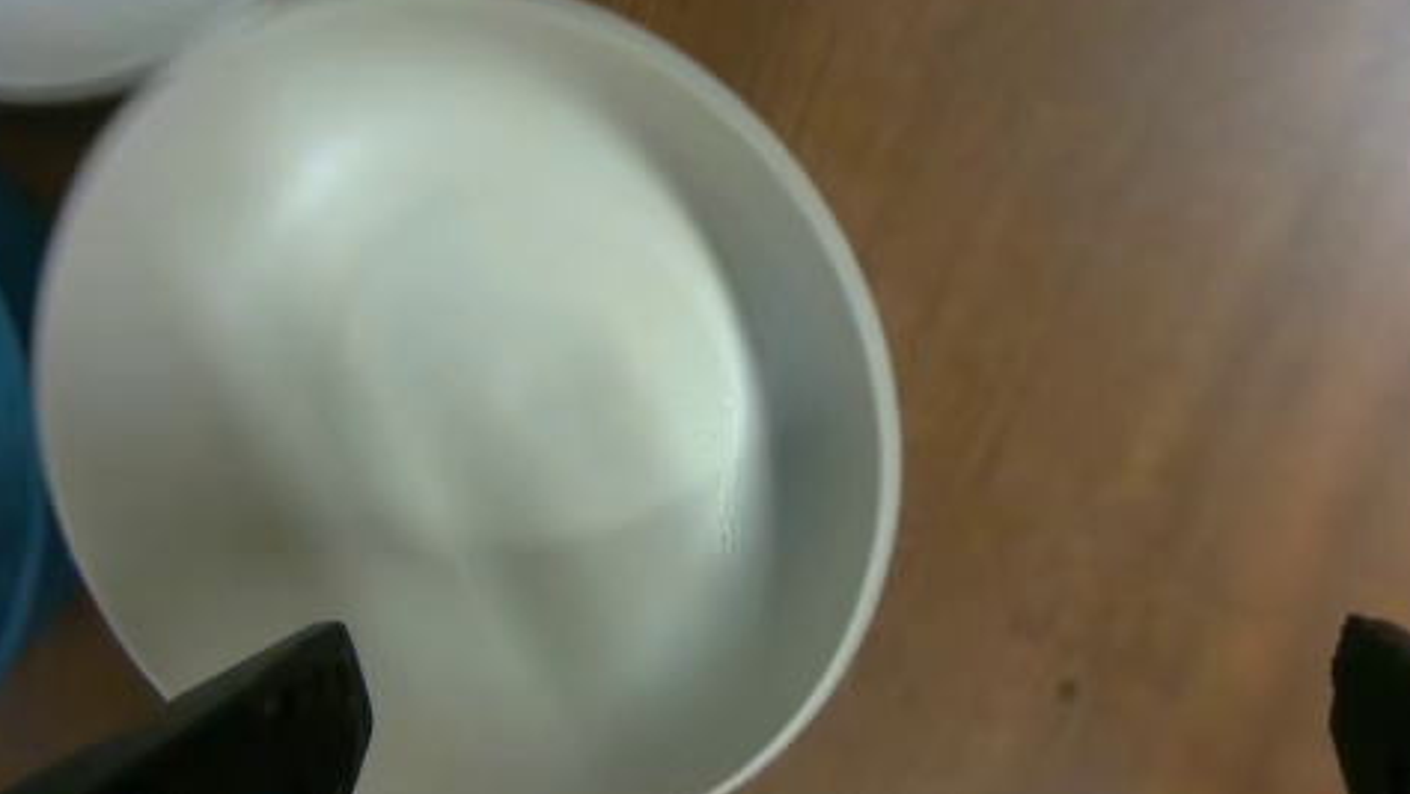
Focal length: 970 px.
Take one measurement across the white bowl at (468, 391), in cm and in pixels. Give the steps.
Real size ~ 20.3 cm
Edges: (99, 149), (845, 665)
Apparent size = sqrt((845 - 99)**2 + (665 - 149)**2) = 907 px
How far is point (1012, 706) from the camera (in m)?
0.262
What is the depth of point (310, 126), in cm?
23.5
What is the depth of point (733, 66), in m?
0.244
